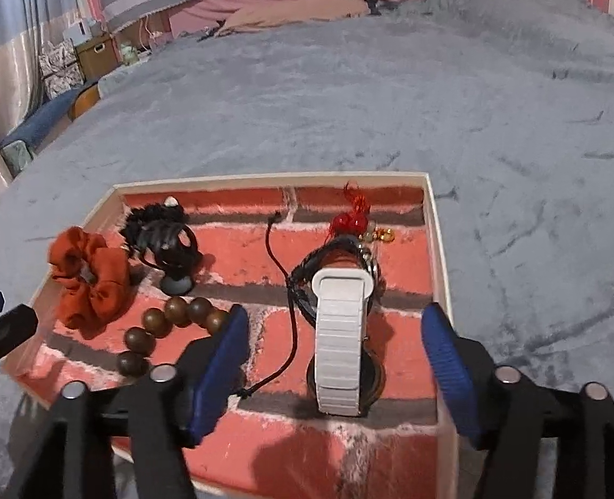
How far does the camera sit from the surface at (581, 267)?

about 0.193 metres

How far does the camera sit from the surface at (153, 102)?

about 0.627 metres

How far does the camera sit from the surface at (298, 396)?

about 0.179 metres

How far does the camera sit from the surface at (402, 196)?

about 0.265 metres

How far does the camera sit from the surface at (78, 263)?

about 0.234 metres

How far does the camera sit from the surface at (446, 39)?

about 0.693 metres

